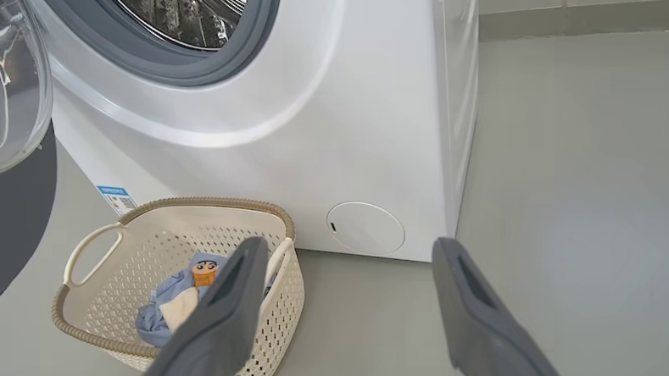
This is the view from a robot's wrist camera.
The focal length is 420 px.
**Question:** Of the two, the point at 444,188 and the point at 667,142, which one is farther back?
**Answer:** point at 667,142

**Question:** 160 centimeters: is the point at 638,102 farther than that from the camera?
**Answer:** no

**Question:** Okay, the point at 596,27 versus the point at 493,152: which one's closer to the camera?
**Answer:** point at 493,152

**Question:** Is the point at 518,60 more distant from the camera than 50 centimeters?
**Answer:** yes

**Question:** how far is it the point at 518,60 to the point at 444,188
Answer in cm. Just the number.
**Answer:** 63.5

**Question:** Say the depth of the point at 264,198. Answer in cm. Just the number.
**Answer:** 56.4

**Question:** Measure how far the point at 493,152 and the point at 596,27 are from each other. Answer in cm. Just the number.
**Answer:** 49.9

